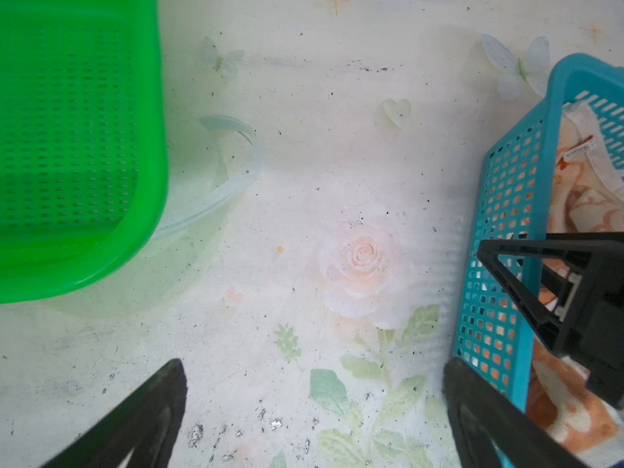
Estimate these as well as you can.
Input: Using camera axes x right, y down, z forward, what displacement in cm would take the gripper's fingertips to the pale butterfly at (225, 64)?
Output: -9.1, -20.3, 17.1
